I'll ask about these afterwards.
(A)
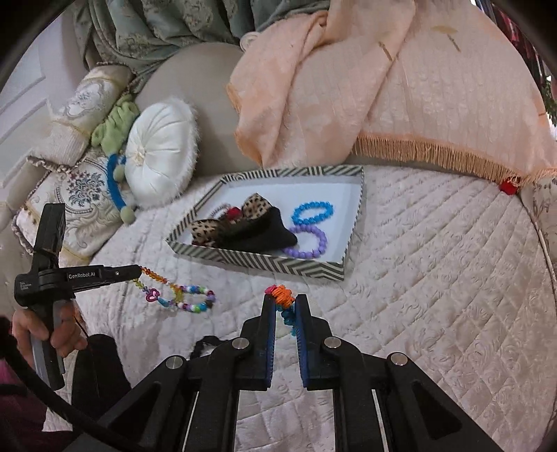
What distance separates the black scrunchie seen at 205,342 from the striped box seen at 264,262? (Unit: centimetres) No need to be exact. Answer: Roughly 13 cm.
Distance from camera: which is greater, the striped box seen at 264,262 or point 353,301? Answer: The striped box seen at 264,262.
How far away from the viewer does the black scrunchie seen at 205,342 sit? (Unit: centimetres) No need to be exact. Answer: Roughly 22 cm.
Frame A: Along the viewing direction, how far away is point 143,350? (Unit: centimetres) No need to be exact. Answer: Roughly 24 cm.
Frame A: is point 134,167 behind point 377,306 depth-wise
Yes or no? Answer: Yes.
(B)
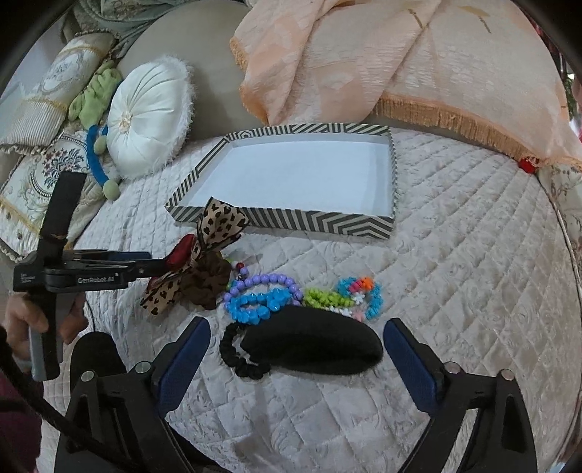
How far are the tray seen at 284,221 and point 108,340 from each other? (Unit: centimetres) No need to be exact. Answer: Roughly 31 cm.
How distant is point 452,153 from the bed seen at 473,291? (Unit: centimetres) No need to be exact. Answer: Roughly 28 cm.
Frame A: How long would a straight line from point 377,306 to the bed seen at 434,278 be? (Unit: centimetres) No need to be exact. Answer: Roughly 8 cm.
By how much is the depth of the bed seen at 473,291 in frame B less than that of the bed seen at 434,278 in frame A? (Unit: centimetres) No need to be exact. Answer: 3 cm.
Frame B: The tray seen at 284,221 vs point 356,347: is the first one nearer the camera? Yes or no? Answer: No.
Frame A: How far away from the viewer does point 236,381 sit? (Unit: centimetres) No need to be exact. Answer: Roughly 6 cm.
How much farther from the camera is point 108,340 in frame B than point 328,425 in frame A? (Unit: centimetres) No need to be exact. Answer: 10 cm.
